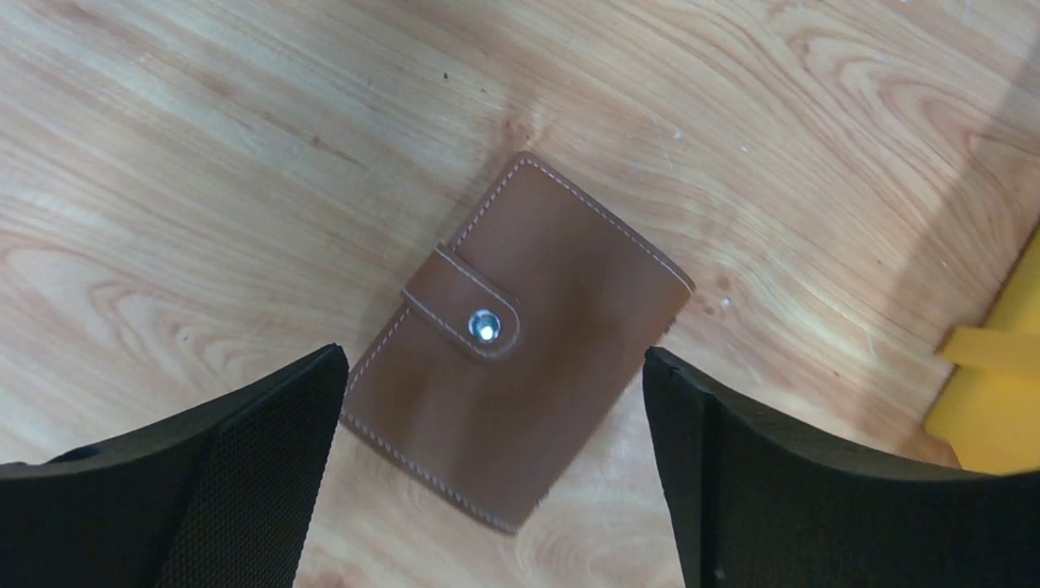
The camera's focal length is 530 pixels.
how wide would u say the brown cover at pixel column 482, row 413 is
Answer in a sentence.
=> Measured across, the brown cover at pixel column 482, row 413 comes to 102 mm.
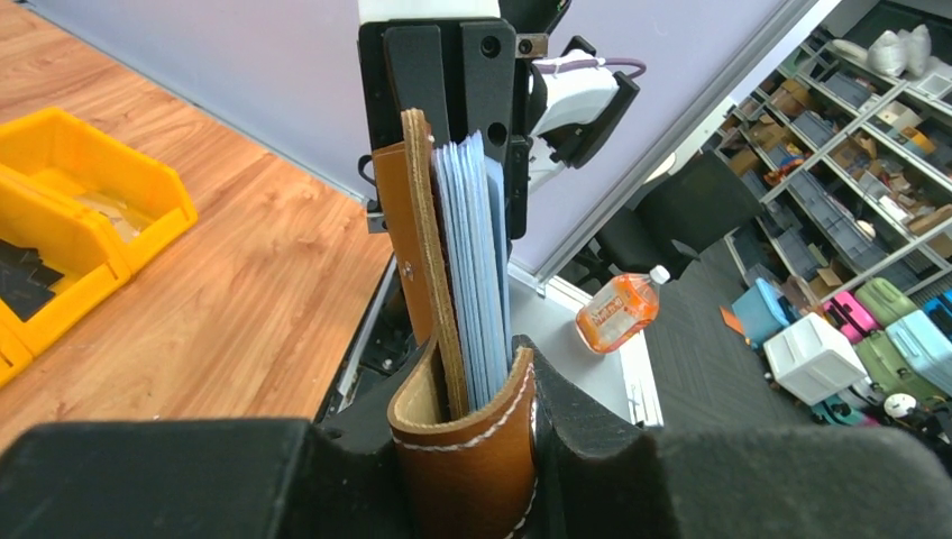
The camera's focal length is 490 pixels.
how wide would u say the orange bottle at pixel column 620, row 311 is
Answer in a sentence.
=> Measured across, the orange bottle at pixel column 620, row 311 comes to 101 mm.
